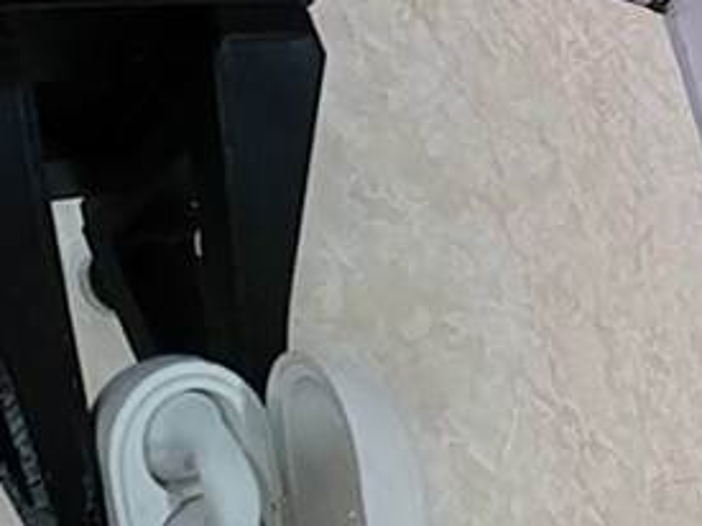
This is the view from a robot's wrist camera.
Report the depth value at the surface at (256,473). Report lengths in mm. Close to 113mm.
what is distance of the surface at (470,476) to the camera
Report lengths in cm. 49.7cm from the camera.
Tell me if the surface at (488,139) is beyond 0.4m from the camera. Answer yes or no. yes
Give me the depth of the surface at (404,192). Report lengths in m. About 0.544m.
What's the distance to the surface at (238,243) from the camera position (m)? 0.123m or so.
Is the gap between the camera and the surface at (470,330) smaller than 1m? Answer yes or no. yes
